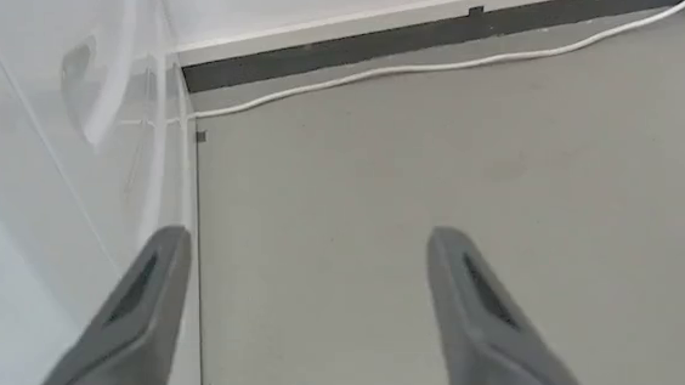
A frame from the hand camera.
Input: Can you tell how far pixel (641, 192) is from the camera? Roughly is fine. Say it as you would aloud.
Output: Twenty-five inches
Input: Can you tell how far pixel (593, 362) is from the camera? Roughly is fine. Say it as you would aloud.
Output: Twenty inches
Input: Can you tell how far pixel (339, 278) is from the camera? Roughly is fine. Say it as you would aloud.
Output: Twenty-three inches
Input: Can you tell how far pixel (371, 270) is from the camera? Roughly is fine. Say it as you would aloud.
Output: Twenty-three inches
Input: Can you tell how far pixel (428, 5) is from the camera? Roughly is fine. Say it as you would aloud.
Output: Thirty inches
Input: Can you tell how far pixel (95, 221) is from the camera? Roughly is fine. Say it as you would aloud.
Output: Twelve inches
